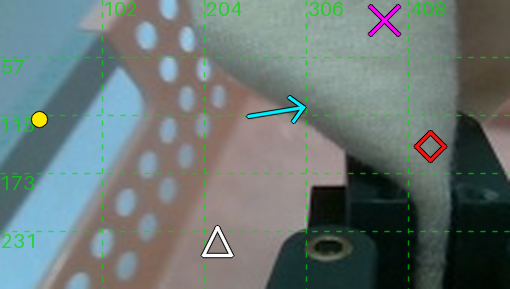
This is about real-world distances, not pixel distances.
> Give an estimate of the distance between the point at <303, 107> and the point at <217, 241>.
15 cm
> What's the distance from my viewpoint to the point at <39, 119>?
17 cm
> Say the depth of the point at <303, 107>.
8 cm
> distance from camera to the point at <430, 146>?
8 cm
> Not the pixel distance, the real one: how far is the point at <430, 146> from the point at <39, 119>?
12 cm
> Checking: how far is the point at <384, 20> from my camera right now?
8 cm
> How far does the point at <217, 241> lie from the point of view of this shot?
23 cm
